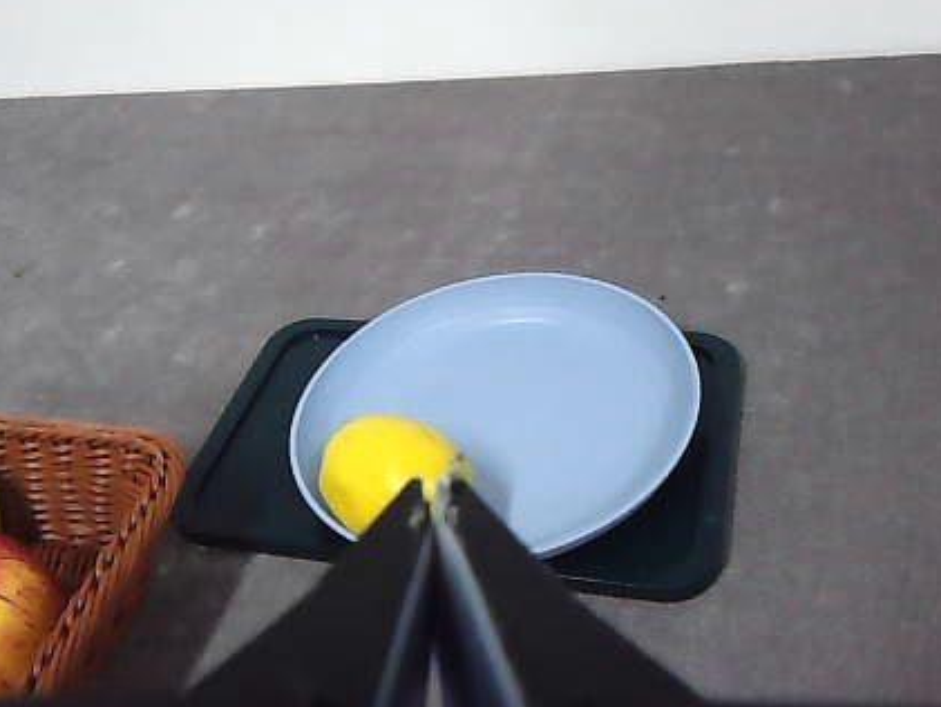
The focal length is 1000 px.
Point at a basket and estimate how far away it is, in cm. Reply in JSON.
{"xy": [86, 479], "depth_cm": 47.5}
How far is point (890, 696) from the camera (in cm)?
36.7
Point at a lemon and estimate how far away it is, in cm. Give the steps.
Location: (378, 462)
Edge pixels: (321, 493), (442, 435)
Span in pixels = sqrt((442 - 321)**2 + (493 - 435)**2) = 134 px
Physical span ~ 5.8 cm
Depth = focal length * physical span / span in pixels = 1000 * 5.8 / 134 = 43.3 cm
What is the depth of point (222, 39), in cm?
88.1
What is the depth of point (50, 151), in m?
0.871
